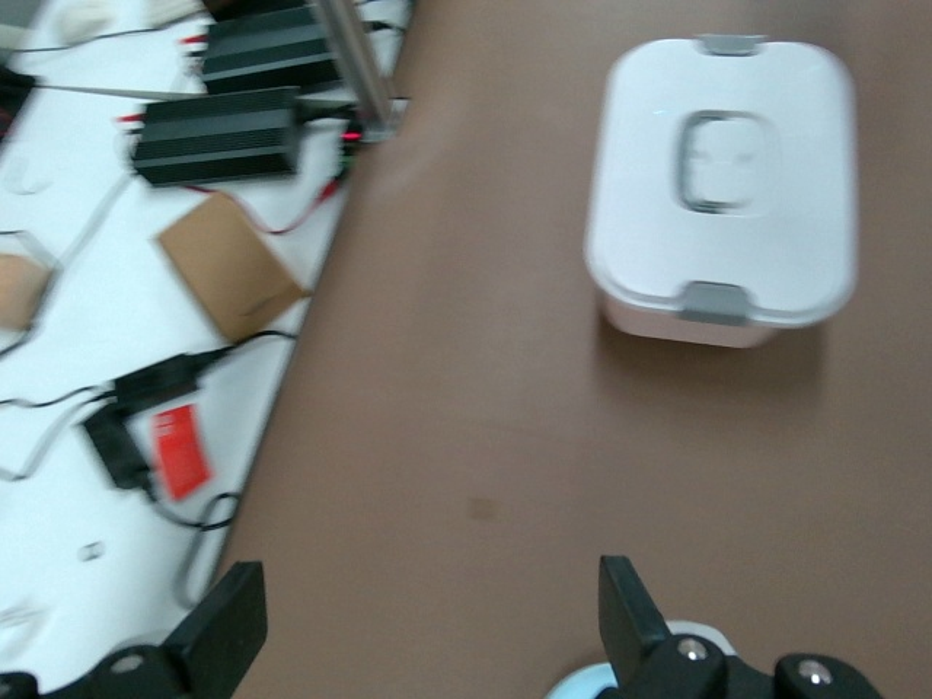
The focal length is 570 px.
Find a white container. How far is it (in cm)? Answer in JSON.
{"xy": [723, 236], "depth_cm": 52.8}
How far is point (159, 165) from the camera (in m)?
0.804
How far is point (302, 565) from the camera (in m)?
0.633
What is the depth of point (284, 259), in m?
0.769
